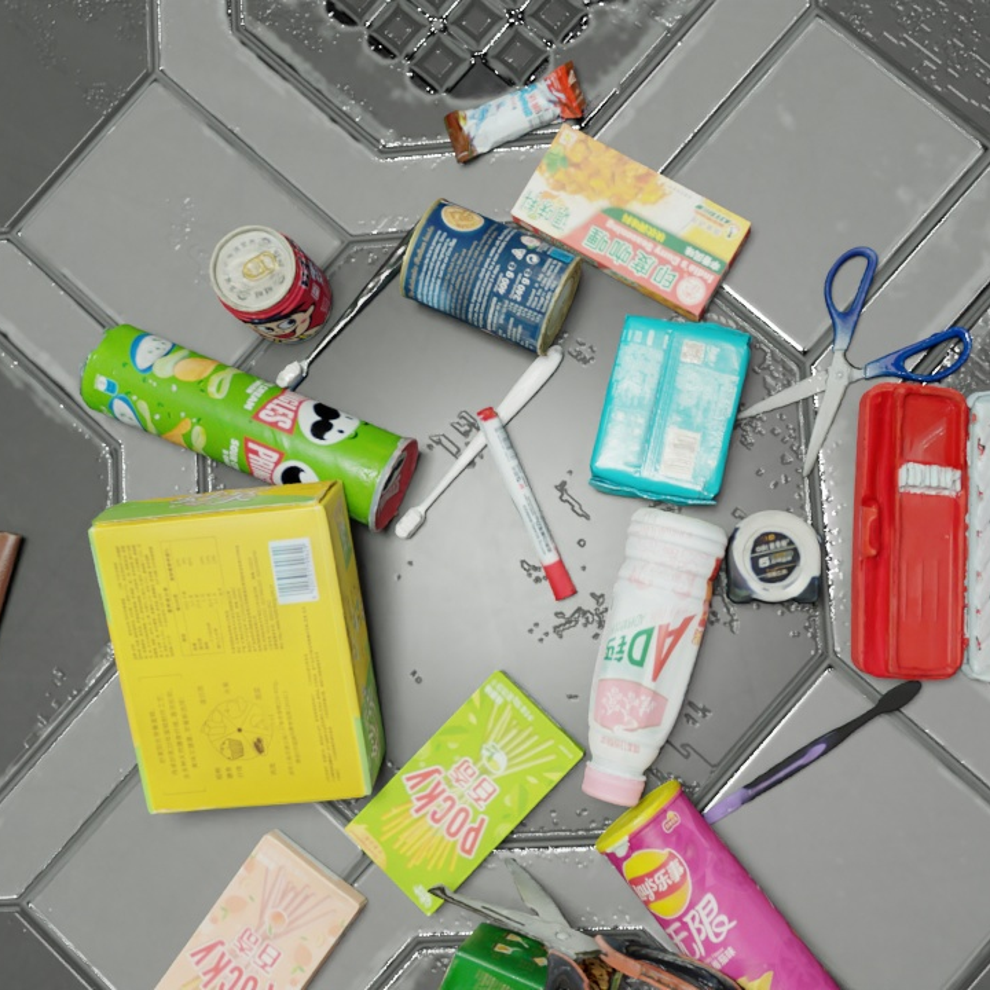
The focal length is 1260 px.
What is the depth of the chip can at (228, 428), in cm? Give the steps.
Edge pixels: (87, 359), (406, 490)
Physical size across the view ≈ 24.6 cm
Size in pixels = √((406 − 87)² + (490 − 359)²) = 345 px
Depth = focal length × physical size ÷ size in pixels = 1260 × 24.6 ÷ 345 = 89.8 cm
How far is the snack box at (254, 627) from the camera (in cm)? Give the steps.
Edge pixels: (216, 490), (264, 807)
Physical size across the view ≈ 21.6 cm
Size in pixels = √((264 − 216)² + (807 − 490)²) = 321 px
Depth = focal length × physical size ÷ size in pixels = 1260 × 21.6 ÷ 321 = 84.8 cm
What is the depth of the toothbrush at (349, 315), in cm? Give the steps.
Edge pixels: (412, 237), (277, 384)
Physical size across the view ≈ 14.7 cm
Size in pixels = √((412 − 277)² + (384 − 237)²) = 200 px
Depth = focal length × physical size ÷ size in pixels = 1260 × 14.7 ÷ 200 = 92.6 cm
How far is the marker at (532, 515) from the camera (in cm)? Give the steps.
Edge pixels: (484, 409), (567, 598)
Physical size across the view ≈ 14.6 cm
Size in pixels = √((567 − 484)² + (598 − 409)²) = 206 px
Depth = focal length × physical size ÷ size in pixels = 1260 × 14.6 ÷ 206 = 89.3 cm
